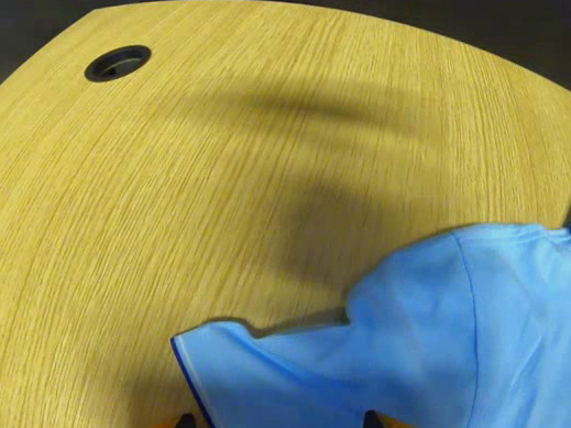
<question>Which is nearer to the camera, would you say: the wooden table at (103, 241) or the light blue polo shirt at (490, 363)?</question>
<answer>The light blue polo shirt.</answer>
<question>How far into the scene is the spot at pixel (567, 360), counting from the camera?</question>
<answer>127 millimetres.</answer>
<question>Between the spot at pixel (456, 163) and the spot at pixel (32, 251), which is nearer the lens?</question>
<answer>The spot at pixel (32, 251).</answer>
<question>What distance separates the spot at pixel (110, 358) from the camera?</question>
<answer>130 millimetres.</answer>
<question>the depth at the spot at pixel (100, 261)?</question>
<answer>153 millimetres.</answer>
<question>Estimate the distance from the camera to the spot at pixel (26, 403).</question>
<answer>115 millimetres.</answer>
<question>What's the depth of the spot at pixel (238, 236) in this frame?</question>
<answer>161 millimetres.</answer>
